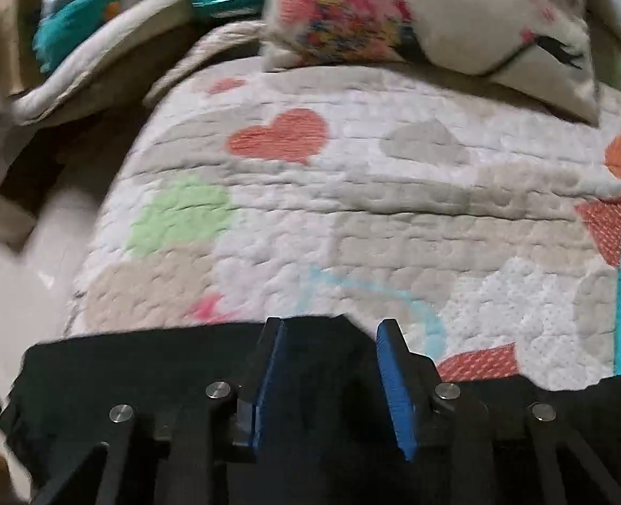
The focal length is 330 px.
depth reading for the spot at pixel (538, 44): 8 inches.
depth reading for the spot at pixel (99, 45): 14 inches.
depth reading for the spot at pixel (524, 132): 10 inches.
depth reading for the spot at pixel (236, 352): 7 inches.
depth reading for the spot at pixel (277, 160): 11 inches.
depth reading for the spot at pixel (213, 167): 11 inches.
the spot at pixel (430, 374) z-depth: 3 inches.
